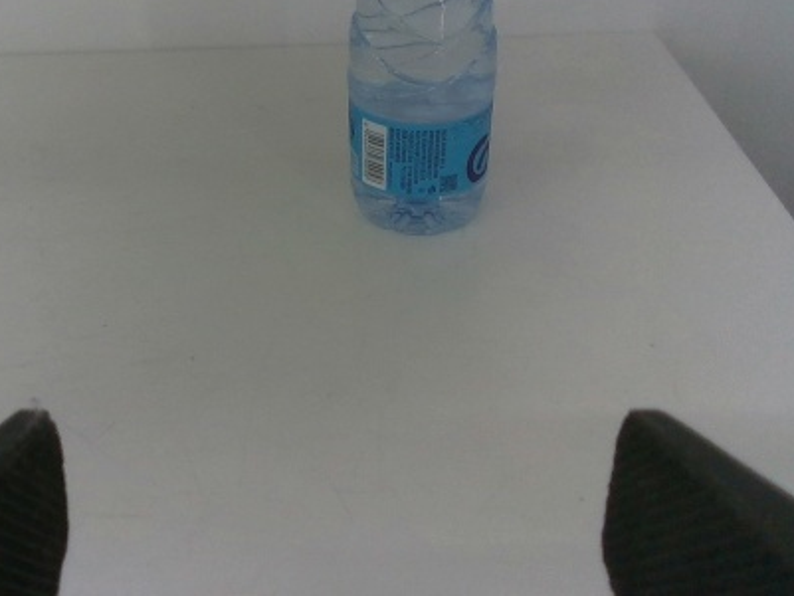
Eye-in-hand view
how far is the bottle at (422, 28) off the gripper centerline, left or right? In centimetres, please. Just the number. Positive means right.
4.6
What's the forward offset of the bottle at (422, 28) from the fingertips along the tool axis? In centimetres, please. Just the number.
27.0
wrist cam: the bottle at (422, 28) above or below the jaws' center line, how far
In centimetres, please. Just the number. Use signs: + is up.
2.5
